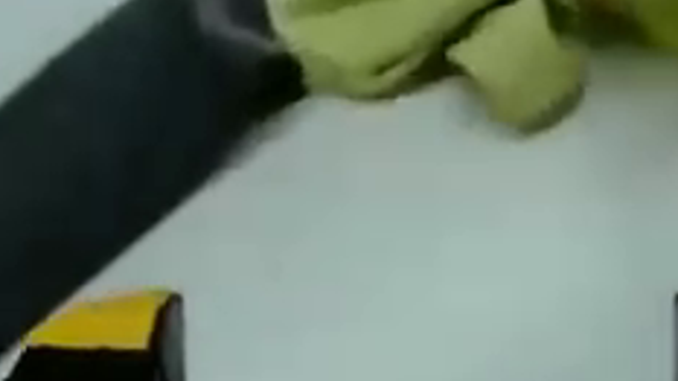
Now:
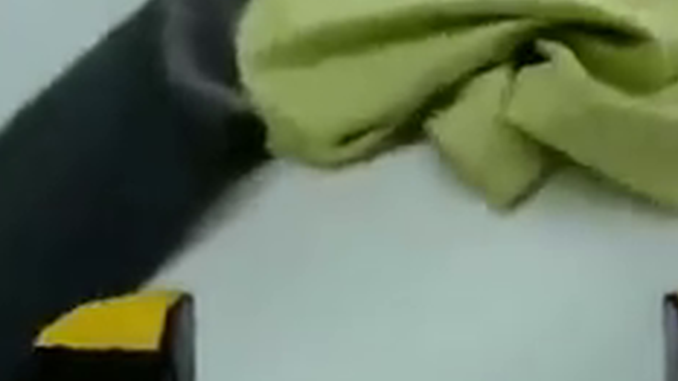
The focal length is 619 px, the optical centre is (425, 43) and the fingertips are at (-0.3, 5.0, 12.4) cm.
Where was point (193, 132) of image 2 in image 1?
[225, 76]
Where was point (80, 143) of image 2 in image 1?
[114, 86]
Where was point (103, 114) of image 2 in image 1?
[137, 60]
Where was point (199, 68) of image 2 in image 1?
[231, 18]
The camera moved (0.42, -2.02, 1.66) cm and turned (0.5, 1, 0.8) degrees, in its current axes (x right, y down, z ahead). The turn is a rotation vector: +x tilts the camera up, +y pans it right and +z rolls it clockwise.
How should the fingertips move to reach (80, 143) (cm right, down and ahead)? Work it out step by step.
In image 1: (114, 86)
Lens distortion: too large to triangulate
Depth by eye ≈ 23.9 cm
Right of the camera ≈ -15.2 cm
Down from the camera ≈ 4.4 cm
From the fingertips = (right, down, depth) - fingertips = (-15.2, 4.4, 23.9) - (-0.3, 5.0, 12.4) = (-14.9, -0.6, 11.5) cm
Between the fingers? no
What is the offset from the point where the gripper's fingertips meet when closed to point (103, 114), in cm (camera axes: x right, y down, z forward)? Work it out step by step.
In image 1: (137, 60)
Lens distortion: too large to triangulate
Depth by eye ≈ 25.3 cm
Right of the camera ≈ -14.7 cm
Down from the camera ≈ 3.3 cm
From the fingertips = (right, down, depth) - fingertips = (-14.7, 3.3, 25.3) - (-0.3, 5.0, 12.4) = (-14.4, -1.7, 12.9) cm
Between the fingers? no
